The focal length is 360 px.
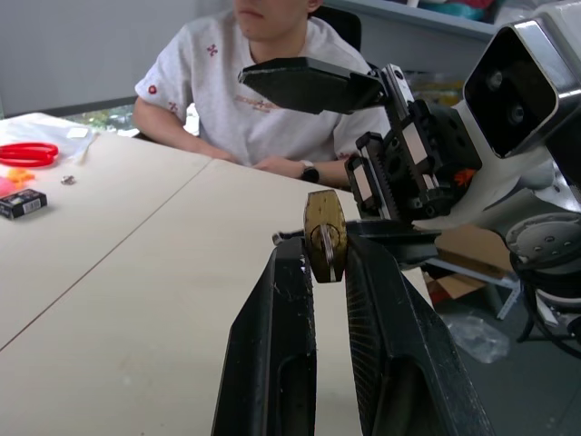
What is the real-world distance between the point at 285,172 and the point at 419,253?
655 mm

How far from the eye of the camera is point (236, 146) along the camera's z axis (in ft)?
2.81

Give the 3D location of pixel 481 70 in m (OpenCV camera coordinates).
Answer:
(0.076, -0.060, 0.141)

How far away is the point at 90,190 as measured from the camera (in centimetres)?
50.0

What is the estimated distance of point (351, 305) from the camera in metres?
0.08

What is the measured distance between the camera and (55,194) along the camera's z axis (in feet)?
1.54

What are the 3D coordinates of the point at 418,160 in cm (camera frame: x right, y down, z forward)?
(5.6, -2.6, 15.6)

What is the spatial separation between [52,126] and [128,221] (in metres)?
0.35

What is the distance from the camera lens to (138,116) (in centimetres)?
85.9

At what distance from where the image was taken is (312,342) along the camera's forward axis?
0.204 feet

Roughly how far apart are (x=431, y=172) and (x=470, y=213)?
42mm

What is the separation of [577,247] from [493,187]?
108 millimetres

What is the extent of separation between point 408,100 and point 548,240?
0.14 metres

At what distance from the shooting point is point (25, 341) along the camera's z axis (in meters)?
0.28

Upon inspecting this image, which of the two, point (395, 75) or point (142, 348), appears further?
point (142, 348)

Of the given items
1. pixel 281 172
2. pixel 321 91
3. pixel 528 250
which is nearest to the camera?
pixel 321 91

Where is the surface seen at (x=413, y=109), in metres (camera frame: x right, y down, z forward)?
(0.056, -0.050, 0.161)

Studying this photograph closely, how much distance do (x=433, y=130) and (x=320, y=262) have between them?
0.09 meters

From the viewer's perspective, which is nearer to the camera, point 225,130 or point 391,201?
point 391,201

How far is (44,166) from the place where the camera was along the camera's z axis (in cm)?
53.0

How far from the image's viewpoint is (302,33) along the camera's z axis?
77.7 cm

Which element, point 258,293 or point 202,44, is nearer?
point 258,293

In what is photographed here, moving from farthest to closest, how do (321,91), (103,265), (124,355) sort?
(103,265) > (124,355) > (321,91)
